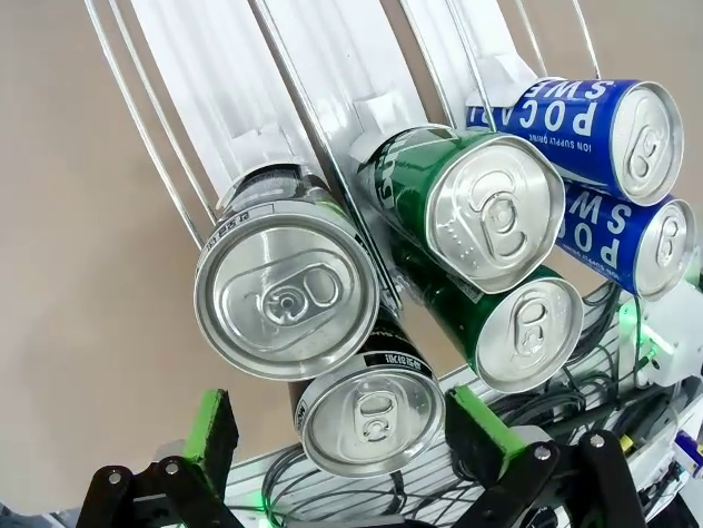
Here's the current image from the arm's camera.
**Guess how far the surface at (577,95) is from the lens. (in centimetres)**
14.2 centimetres

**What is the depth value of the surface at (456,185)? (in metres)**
0.117 metres

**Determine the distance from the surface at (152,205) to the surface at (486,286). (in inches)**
8.1 inches

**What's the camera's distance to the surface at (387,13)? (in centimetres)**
21.4 centimetres

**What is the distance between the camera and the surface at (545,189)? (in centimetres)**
12.2 centimetres

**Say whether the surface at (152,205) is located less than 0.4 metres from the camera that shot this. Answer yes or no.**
yes

